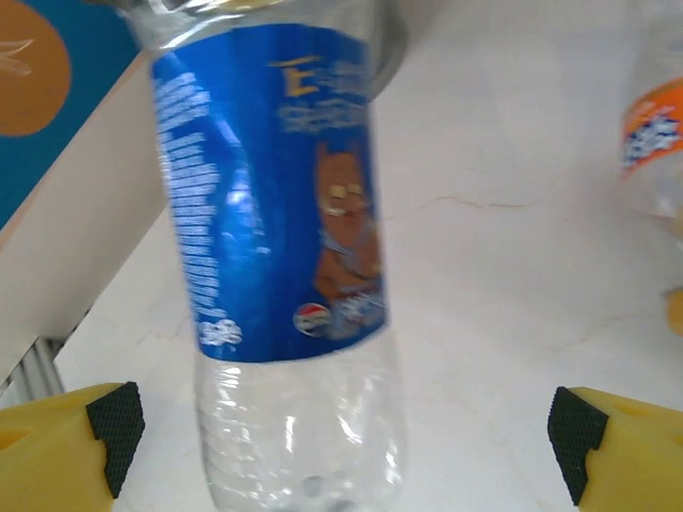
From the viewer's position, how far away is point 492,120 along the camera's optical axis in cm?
36.7

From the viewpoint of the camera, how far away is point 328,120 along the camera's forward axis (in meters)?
0.097

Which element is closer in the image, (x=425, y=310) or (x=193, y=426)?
(x=425, y=310)

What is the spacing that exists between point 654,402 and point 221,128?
10.08 inches

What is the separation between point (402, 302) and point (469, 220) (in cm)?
8.4

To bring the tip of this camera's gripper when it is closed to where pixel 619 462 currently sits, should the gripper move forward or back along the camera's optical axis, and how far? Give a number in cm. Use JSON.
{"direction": "back", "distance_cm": 2.2}

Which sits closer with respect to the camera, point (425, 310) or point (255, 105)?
point (255, 105)

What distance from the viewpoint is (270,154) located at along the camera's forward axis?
9.3 centimetres

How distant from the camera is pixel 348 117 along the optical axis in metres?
0.101

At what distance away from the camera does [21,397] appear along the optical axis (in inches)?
22.81

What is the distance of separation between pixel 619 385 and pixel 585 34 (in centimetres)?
29.6

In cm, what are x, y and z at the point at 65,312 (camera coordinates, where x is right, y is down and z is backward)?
(-42.4, 8.7, -64.4)

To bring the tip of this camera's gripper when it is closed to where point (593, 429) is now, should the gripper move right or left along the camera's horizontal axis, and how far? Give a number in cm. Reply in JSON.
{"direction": "right", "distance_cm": 4.7}

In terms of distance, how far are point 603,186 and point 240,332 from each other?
288 millimetres

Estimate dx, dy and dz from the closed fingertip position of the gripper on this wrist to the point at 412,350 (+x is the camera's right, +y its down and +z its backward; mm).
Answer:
(52, 36, -213)

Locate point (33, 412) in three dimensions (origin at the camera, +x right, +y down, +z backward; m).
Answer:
(-0.056, 0.028, -0.076)

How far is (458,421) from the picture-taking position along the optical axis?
0.268 m

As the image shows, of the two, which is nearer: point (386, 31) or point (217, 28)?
point (217, 28)

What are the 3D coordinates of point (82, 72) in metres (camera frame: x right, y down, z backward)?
(-0.344, -0.247, -0.556)

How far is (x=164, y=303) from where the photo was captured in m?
0.502

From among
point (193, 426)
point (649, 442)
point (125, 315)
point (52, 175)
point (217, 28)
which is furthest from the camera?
point (52, 175)

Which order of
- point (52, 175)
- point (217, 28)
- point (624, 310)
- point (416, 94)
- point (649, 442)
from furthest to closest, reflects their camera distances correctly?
point (52, 175), point (416, 94), point (624, 310), point (217, 28), point (649, 442)

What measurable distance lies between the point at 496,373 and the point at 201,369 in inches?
11.15

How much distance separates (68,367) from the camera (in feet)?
1.811

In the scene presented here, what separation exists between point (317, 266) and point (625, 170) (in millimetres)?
224

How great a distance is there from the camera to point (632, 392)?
228 mm

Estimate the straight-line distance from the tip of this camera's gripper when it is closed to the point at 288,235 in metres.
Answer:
0.041
